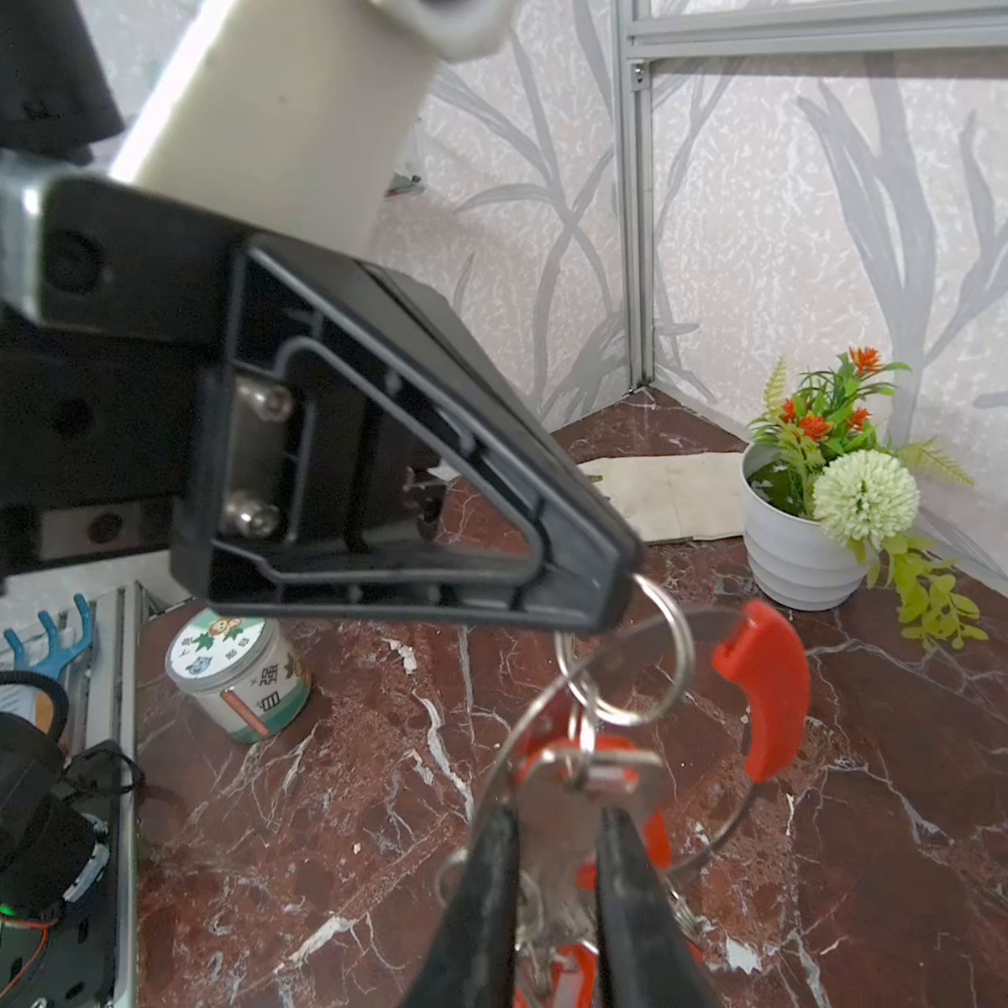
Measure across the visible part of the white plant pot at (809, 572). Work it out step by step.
Actual size ≈ 13.5 cm
Edge pixels: (741, 482), (832, 606)
Size in pixels = √((832 - 741)² + (606 - 482)²) = 154 px
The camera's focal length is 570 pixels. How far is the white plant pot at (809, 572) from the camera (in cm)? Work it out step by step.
Depth = focal length × actual size / size in pixels = 570 × 13.5 / 154 = 50.0 cm
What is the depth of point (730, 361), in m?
0.742
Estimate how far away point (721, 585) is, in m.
0.549
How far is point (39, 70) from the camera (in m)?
0.123
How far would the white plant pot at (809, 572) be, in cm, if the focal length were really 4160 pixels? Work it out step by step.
Depth = focal length × actual size / size in pixels = 4160 × 13.5 / 154 = 364.7 cm
